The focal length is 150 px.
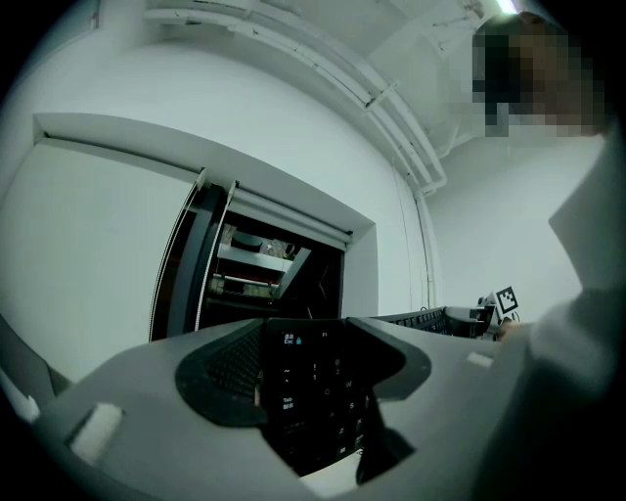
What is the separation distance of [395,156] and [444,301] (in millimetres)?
1773

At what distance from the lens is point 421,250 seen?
1.350 metres

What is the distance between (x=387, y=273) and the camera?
76.9 cm

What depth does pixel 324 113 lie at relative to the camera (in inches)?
34.80

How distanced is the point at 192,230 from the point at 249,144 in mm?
397

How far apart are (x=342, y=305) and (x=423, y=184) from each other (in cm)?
191.9

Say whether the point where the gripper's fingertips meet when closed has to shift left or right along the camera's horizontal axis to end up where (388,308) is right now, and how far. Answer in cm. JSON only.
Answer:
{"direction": "right", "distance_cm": 41.2}

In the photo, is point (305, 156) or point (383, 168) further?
point (383, 168)

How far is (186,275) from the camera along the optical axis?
1.445 ft

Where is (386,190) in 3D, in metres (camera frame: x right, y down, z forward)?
(0.628, -0.473, 1.097)

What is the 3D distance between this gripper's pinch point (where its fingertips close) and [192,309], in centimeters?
60.5

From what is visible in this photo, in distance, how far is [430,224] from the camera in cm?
157.4

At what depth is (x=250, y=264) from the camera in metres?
1.569

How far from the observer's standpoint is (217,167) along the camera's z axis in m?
0.484

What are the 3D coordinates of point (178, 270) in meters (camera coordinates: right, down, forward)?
(-0.485, 0.085, 0.429)

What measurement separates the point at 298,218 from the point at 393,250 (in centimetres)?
63.8

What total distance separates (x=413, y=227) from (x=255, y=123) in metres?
1.560

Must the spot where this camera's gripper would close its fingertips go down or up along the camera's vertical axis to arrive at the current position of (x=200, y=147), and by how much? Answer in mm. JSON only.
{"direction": "up", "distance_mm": 408}

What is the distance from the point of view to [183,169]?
440 mm

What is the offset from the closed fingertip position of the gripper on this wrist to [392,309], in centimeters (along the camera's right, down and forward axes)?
(45.2, 29.9, 62.1)

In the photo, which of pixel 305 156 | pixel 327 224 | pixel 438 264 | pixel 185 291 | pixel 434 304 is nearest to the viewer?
pixel 185 291

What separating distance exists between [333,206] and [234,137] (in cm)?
51.4

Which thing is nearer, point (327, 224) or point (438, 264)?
point (327, 224)

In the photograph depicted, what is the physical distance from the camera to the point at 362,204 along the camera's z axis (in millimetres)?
777

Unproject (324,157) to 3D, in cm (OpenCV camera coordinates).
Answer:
(6.9, -47.2, 69.8)

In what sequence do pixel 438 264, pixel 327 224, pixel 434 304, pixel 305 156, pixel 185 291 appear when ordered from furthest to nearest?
1. pixel 438 264
2. pixel 434 304
3. pixel 327 224
4. pixel 305 156
5. pixel 185 291

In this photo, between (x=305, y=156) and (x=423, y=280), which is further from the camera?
(x=423, y=280)
